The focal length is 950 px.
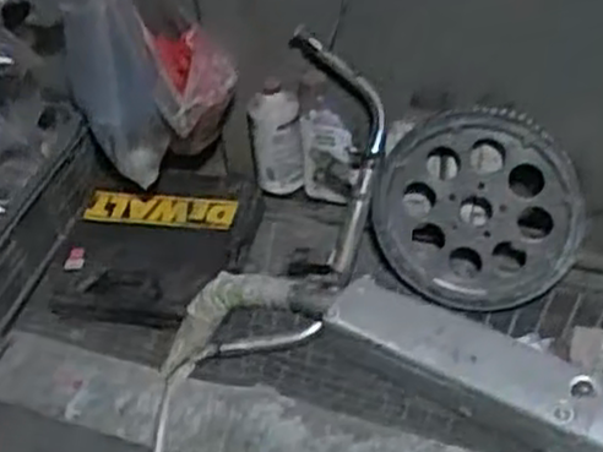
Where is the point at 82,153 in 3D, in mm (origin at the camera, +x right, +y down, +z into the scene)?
(-361, -119, 1546)

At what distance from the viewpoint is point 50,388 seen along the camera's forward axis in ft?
4.636

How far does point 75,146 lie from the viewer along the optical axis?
1545mm

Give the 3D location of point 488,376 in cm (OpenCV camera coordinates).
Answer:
(9.0, 7.3, 46.3)

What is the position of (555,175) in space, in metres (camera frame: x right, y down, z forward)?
(0.360, -0.072, 1.364)

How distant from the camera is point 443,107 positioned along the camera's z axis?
1.377m

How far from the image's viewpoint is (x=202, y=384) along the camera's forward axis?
1.382 m

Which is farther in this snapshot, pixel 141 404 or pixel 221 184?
pixel 221 184

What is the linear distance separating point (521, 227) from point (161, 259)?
1.815 feet

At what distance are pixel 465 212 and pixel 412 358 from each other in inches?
38.47

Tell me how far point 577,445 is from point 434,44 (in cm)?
114.5

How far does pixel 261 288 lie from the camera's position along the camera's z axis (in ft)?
1.782

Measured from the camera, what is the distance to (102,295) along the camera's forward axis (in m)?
1.475

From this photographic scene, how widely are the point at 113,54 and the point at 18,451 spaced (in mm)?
608

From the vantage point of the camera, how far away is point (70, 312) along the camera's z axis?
146.5 cm

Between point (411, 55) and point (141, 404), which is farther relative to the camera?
point (411, 55)

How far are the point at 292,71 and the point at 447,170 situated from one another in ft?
0.922

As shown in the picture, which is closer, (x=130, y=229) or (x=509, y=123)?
(x=509, y=123)

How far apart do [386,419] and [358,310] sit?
87.1 cm

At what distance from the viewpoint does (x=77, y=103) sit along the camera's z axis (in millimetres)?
1594

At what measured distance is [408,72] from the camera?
1.586 meters
